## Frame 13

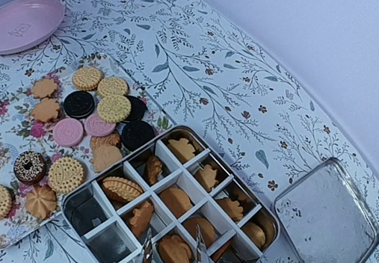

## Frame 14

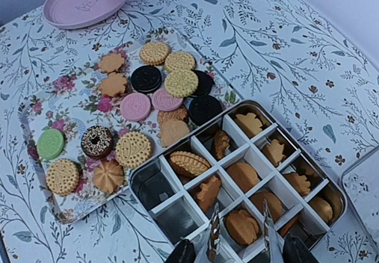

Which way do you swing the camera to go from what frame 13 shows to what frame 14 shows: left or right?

Left

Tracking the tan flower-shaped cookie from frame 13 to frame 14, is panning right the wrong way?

No

